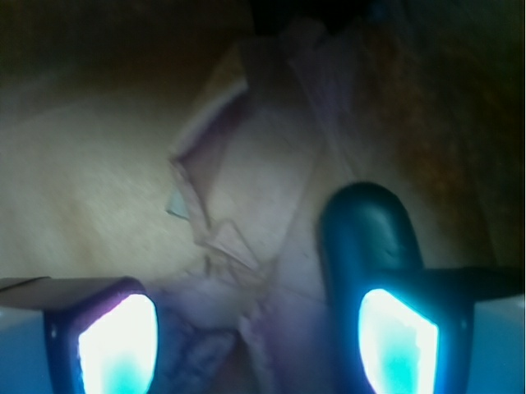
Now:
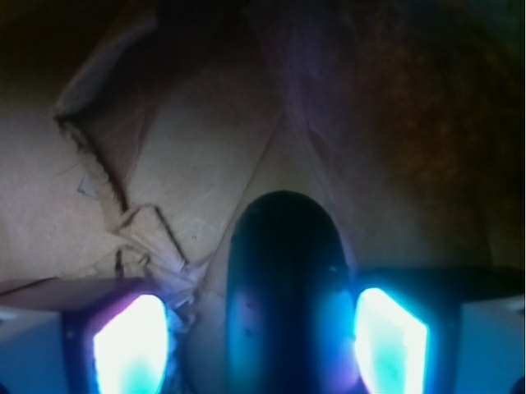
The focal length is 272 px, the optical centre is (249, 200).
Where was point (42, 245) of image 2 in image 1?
[140, 258]
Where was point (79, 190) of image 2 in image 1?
[168, 210]
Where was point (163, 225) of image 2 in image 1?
[239, 235]
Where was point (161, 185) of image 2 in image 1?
[233, 203]
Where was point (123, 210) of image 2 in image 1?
[208, 225]
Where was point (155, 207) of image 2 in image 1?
[232, 221]
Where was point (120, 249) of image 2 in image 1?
[208, 256]
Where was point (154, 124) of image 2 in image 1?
[224, 155]
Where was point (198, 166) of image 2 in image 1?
[261, 187]
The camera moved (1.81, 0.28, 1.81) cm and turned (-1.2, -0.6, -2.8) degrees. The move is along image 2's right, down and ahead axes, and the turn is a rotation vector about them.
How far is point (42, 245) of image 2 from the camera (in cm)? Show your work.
In image 1: (140, 258)
Lens distortion: too large to triangulate
Depth by eye ≈ 6.3 cm
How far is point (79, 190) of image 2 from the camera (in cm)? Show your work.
In image 1: (168, 210)
Lens distortion: too large to triangulate
Depth by eye ≈ 6.5 cm
